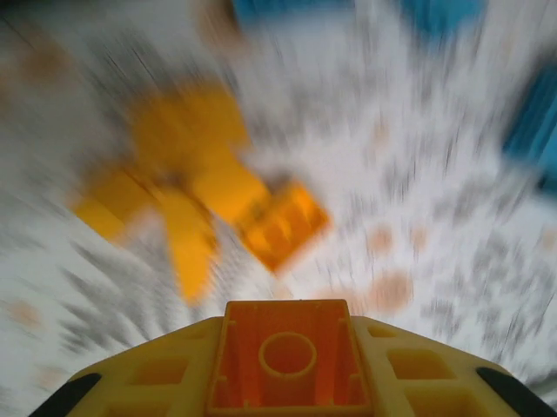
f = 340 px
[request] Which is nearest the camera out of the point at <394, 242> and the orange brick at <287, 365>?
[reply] orange brick at <287, 365>
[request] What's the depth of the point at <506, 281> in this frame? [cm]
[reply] 24.1
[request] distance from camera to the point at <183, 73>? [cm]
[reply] 19.5
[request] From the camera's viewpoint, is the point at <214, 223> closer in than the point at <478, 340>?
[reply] Yes
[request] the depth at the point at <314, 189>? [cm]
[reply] 21.4
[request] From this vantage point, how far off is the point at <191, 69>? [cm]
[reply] 19.5
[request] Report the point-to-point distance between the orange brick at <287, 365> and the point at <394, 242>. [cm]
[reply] 15.7
